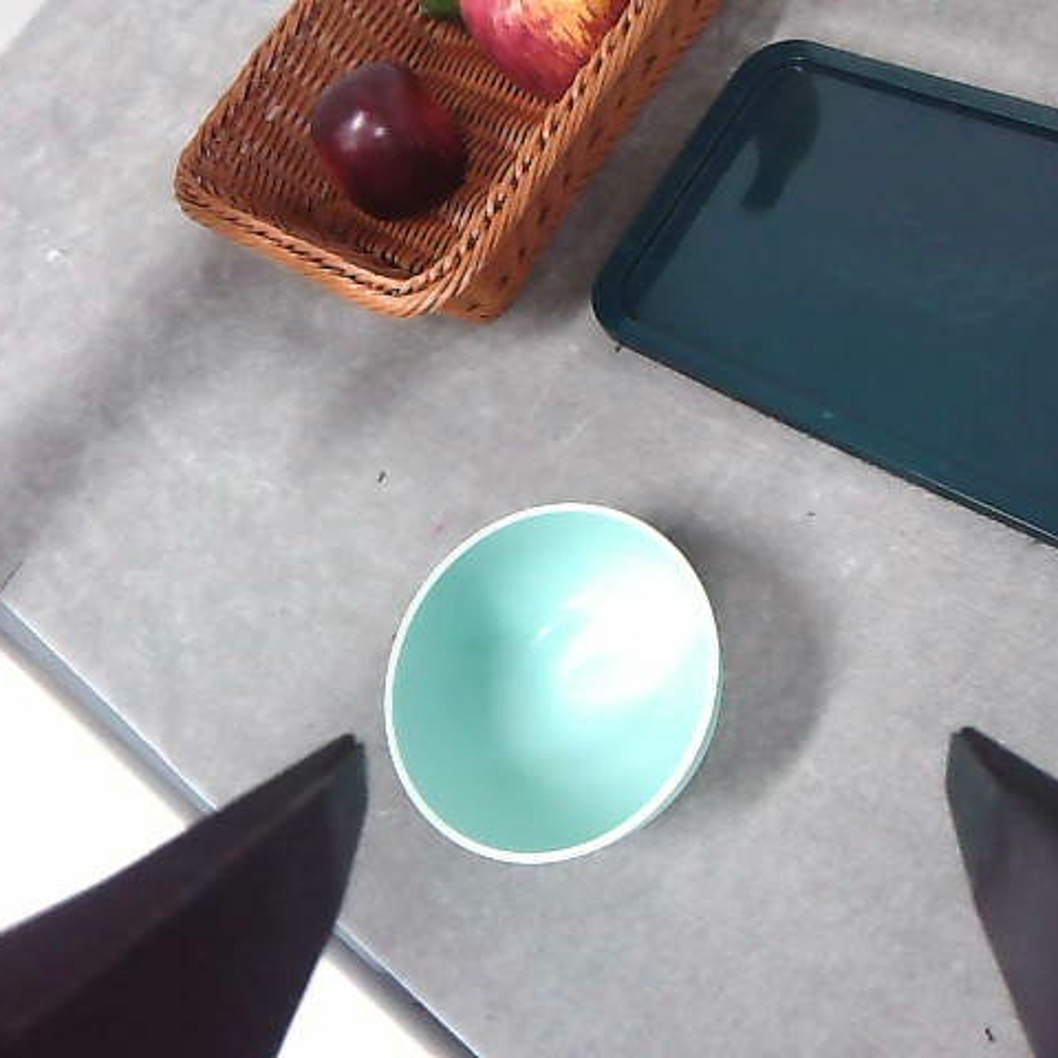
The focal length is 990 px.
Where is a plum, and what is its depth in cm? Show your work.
Pixel: (386, 137)
Endpoints: (335, 180), (442, 103)
Size in pixels = √((442 - 335)² + (180 - 103)²) = 132 px
True size ≈ 6.1 cm
Depth = focal length · true size / size in pixels = 990 · 6.1 / 132 = 45.8 cm
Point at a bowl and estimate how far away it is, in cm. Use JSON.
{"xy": [554, 682], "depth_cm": 38.7}
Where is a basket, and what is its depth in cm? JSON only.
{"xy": [466, 245], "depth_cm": 40.1}
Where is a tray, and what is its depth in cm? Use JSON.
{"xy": [992, 309], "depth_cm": 38.1}
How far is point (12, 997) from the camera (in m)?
0.070
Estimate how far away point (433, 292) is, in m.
0.399
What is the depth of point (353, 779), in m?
0.118
